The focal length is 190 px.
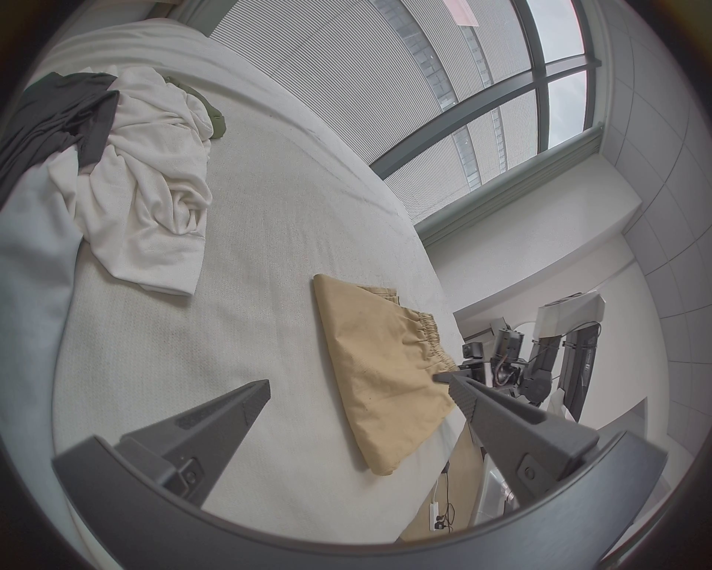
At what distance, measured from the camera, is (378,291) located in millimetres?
359

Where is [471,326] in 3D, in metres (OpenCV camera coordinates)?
(1.476, 0.511, 2.183)

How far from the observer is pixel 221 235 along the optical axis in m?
0.170

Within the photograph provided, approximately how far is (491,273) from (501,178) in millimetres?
906

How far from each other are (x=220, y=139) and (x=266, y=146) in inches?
3.93

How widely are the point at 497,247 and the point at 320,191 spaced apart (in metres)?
1.942

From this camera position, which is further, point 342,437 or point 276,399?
point 342,437

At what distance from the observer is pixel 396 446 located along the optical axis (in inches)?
7.23

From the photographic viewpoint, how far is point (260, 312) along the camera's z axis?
176 millimetres

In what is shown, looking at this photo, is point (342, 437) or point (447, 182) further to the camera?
point (447, 182)

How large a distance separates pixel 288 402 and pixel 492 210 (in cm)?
224.7

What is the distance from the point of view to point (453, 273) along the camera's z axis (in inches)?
73.34

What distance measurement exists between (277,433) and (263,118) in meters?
0.558

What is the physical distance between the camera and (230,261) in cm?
16.9

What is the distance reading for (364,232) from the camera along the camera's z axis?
1.565 ft

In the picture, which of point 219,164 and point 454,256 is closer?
point 219,164

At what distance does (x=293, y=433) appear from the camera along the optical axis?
0.460 ft

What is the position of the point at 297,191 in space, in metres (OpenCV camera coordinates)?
(-0.102, -0.168, 0.314)

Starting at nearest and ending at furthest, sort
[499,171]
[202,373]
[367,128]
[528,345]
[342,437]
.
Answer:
[202,373] → [342,437] → [367,128] → [499,171] → [528,345]

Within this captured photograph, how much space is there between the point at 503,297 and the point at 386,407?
7.475 feet

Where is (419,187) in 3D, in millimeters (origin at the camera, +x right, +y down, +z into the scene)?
(544, -824, 1458)

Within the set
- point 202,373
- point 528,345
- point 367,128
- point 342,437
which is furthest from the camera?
point 528,345

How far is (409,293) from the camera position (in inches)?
21.20
